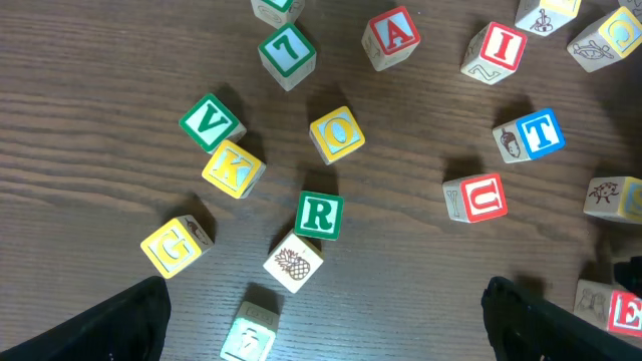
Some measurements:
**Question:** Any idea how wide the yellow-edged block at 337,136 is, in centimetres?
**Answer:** I'd estimate 3.2 centimetres.

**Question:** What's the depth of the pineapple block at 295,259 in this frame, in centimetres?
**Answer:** Approximately 21.8 centimetres.

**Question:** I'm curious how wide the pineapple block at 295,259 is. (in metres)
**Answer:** About 0.030 metres across.

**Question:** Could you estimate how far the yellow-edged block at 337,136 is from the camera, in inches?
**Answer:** Looks like 8.8 inches.

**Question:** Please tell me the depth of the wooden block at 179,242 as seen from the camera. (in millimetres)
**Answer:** It's roughly 214 millimetres from the lens.

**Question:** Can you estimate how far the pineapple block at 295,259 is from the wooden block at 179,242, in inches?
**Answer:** I'd say 3.1 inches.

